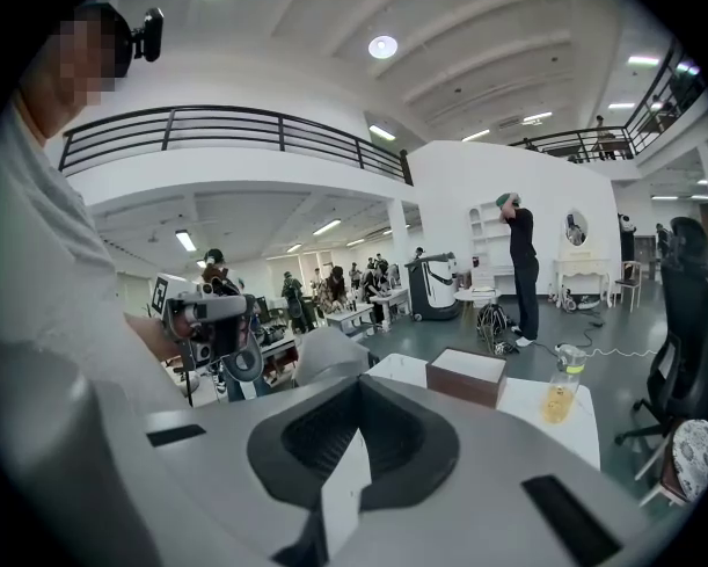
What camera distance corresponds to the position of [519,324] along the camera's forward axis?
1.560 m

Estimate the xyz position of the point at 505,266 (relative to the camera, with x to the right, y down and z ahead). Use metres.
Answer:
(2.482, -0.307, 2.309)

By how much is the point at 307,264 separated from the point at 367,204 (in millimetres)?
3270

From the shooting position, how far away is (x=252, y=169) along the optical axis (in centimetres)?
160.9

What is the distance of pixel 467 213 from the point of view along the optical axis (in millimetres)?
2811

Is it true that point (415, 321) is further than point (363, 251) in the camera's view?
No

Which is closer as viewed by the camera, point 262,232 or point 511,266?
point 511,266

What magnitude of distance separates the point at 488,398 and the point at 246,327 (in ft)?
1.681

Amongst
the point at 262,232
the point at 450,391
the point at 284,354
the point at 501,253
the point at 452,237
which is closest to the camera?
the point at 450,391

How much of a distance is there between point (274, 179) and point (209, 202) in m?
1.177

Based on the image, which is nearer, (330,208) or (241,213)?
(241,213)

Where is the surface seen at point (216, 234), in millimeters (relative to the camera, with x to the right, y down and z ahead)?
(-2943, -1055, 3153)

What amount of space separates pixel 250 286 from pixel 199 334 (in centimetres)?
661.3

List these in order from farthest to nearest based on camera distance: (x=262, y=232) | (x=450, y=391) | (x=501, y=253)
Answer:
1. (x=262, y=232)
2. (x=501, y=253)
3. (x=450, y=391)

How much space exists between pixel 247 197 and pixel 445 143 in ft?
12.792

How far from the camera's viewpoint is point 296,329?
13.878 ft

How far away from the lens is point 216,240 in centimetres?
343.6

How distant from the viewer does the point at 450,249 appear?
3322 millimetres

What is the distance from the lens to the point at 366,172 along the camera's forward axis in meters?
2.686

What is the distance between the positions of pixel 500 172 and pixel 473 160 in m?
0.567

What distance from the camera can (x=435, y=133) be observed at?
4.996 m

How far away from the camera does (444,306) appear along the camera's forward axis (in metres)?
2.556

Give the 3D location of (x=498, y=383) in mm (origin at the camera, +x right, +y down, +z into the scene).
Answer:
(317, 217, 280)
